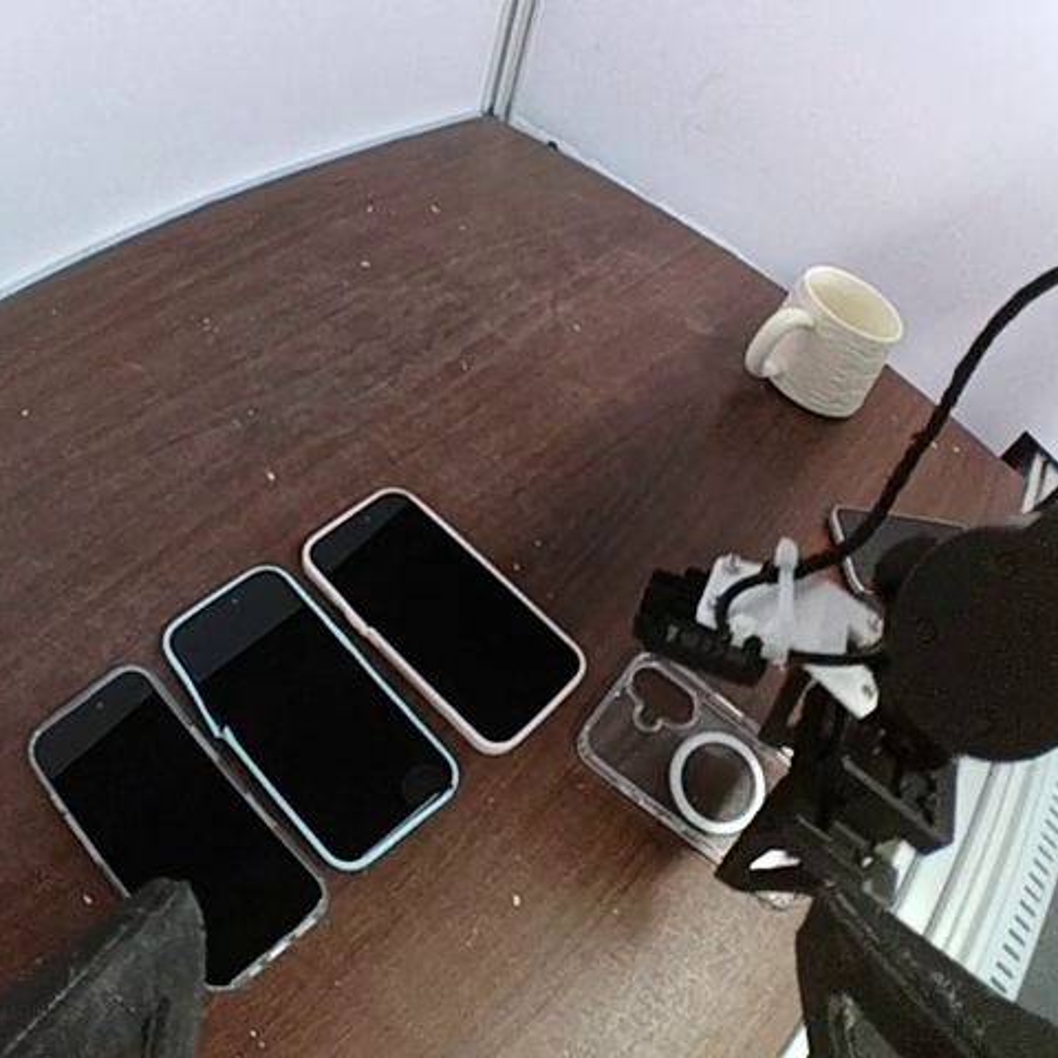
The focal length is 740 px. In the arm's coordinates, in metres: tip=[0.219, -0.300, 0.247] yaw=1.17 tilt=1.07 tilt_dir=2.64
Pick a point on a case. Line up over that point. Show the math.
Case: pixel (631, 737)
Where the gripper would land: (399, 994)
Gap right in the image ≈ 0.111 m
Gap up in the image ≈ 0.133 m
Image right, in the arm's axes = (cos(yaw), sin(yaw)) = (cos(1.17), sin(1.17)) = (0.390, 0.921)
Image up, in the arm's axes = (-sin(yaw), cos(yaw)) = (-0.921, 0.390)
Move = gap right × image right + gap up × image up = 0.111 × (0.390, 0.921) + 0.133 × (-0.921, 0.390) = (-0.079, 0.154) m
New position = tip + move = (0.219, -0.300) + (-0.079, 0.154) = (0.140, -0.146) m
Distance to move = √((-0.079)² + 0.154²) = 0.173 m
Lined up before the move (within 0.02 m)? 0.173 ≥ 0.02, so no
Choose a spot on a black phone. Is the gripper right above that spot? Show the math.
Black phone: pixel (287, 693)
Where the gripper would land: (399, 994)
Gap right in the image ≈ -0.063 m
Gap up in the image ≈ 0.134 m
Image right, in the arm's axes = (cos(yaw), sin(yaw)) = (cos(1.17), sin(1.17)) = (0.390, 0.921)
Image up, in the arm's axes = (-sin(yaw), cos(yaw)) = (-0.921, 0.390)
Move = gap right × image right + gap up × image up = -0.063 × (0.390, 0.921) + 0.134 × (-0.921, 0.390) = (-0.148, -0.006) m
New position = tip + move = (0.219, -0.300) + (-0.148, -0.006) = (0.071, -0.306) m
Distance to move = √((-0.148)² + (-0.006)²) = 0.148 m
Lined up (within 0.02 m)? 0.148 ≥ 0.02, so no
